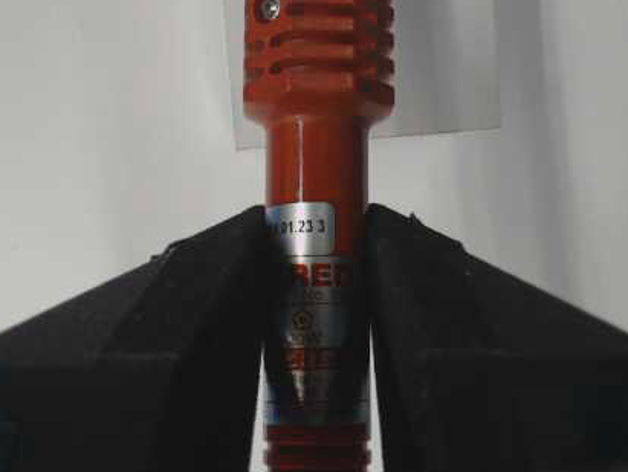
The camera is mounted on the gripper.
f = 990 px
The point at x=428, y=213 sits 0.215 metres from the camera.
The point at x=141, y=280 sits 0.109 metres from the camera.
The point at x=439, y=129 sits 0.186 metres from the camera.
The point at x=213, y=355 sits 0.101 metres from the camera.
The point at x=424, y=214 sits 0.215 metres from the camera.
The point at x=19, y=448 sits 0.072 metres from the camera.
